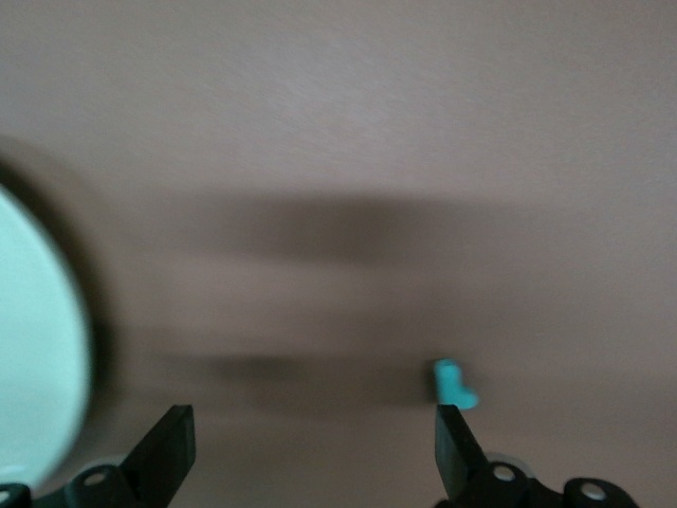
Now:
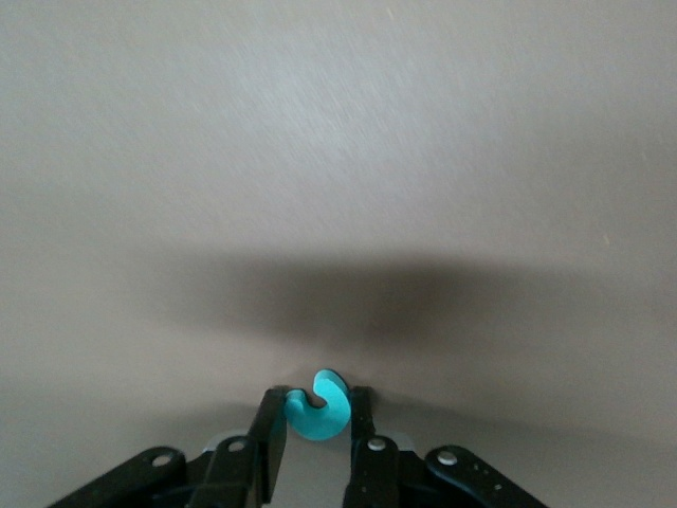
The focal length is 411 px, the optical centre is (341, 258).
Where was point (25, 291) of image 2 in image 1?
out of view
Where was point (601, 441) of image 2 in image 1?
out of view
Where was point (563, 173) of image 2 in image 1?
[658, 422]
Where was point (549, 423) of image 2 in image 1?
out of view
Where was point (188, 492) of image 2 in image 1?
on the gripper
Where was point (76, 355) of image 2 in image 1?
out of view
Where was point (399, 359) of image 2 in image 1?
out of view
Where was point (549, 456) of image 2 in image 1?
out of view
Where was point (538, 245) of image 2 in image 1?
[641, 465]
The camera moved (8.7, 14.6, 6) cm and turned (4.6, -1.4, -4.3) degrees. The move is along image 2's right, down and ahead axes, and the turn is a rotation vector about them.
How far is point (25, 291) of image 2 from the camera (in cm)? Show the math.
In image 1: out of view, so can't triangulate
Depth ~ 15.9 cm
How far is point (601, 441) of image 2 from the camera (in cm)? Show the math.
In image 1: out of view, so can't triangulate
Depth ~ 15.7 cm
